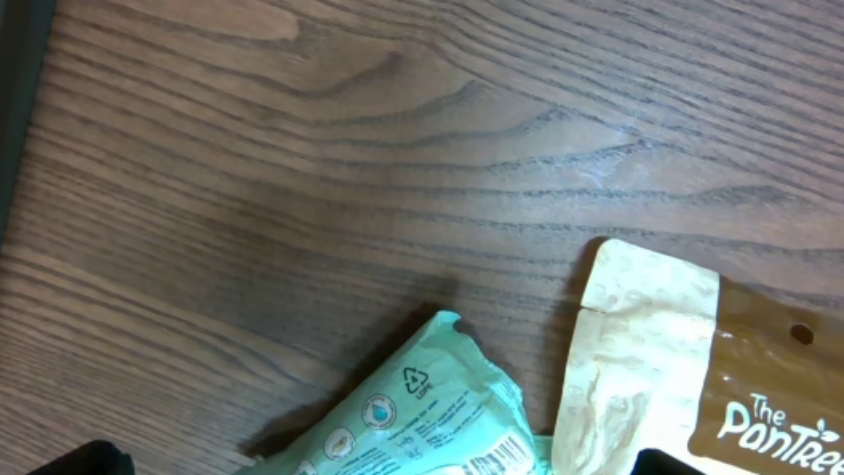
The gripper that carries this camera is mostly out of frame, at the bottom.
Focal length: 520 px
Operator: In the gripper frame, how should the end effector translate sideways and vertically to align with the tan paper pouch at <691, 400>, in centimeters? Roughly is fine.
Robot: In the gripper's own frame, pointing the fingers straight at the tan paper pouch at <691, 400> calls for a shift of 11 cm right and 4 cm down.
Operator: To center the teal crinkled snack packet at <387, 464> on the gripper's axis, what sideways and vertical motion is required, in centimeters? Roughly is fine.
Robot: To line the gripper up with the teal crinkled snack packet at <387, 464> in its own frame, it should move 1 cm right and 7 cm down.
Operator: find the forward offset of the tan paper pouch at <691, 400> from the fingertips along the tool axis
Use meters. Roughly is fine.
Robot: The tan paper pouch at <691, 400> is 0.07 m ahead.
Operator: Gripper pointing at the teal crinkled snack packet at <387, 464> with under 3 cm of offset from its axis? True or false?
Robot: false
